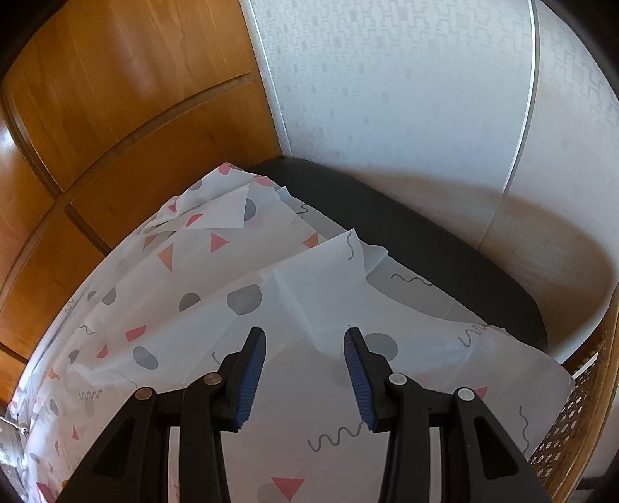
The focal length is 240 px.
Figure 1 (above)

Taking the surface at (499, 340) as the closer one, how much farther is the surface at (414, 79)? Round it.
Around 0.03 meters, I think.
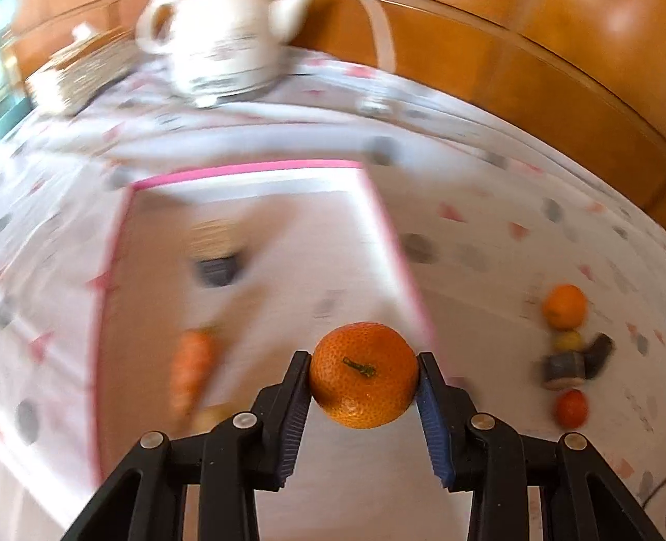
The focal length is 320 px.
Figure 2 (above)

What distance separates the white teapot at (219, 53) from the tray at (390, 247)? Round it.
Roughly 0.31 meters in a straight line.
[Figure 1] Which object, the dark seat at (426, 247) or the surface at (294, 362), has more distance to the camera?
Farther: the dark seat at (426, 247)
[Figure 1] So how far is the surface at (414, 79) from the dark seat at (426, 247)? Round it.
About 0.20 meters.
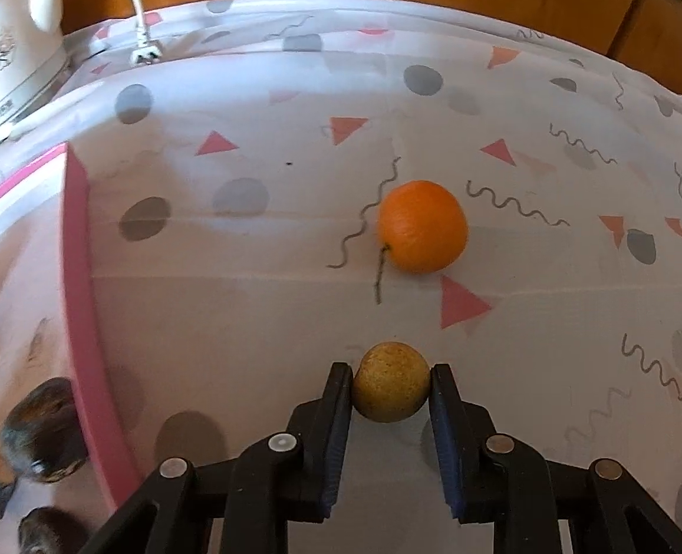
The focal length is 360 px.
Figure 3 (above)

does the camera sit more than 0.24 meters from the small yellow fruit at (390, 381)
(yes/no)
no
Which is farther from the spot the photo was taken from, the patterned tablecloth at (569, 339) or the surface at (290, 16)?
The surface at (290, 16), by depth.
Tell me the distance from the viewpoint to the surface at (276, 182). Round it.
0.19 meters or so.
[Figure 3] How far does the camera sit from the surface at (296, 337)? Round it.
About 0.15 meters.
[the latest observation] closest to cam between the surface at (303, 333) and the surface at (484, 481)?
Pretty sure it's the surface at (484, 481).
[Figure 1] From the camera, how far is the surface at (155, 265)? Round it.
Looks like 0.27 meters.
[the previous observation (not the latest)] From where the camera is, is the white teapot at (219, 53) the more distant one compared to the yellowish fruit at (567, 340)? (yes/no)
yes
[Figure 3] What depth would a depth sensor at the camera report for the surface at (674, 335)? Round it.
Depth: 0.15 meters.
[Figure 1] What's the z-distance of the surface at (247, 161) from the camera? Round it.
Estimated at 0.42 meters.
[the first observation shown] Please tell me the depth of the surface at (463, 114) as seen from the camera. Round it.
Around 0.16 meters.
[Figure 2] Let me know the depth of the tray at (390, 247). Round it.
Close to 0.20 meters.
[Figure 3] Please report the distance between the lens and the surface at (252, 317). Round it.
Around 0.15 meters.
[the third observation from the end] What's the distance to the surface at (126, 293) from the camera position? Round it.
Looks like 0.25 meters.
